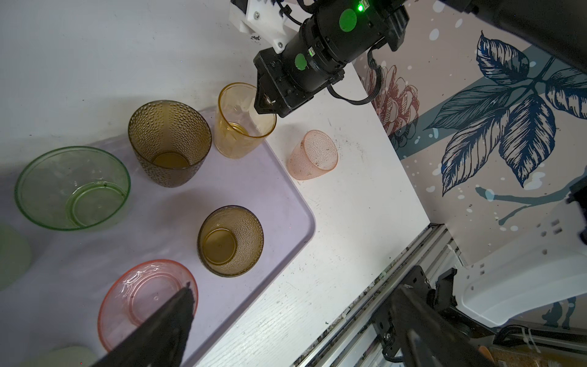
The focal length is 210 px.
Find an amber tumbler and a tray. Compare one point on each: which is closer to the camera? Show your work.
Amber tumbler: at (170, 134), depth ≈ 27.2 cm
Tray: at (49, 303), depth ≈ 20.4 cm
Comparison: 20.4 < 27.2
Closer to the camera: tray
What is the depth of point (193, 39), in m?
0.392
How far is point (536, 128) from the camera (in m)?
0.430
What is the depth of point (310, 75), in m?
0.221
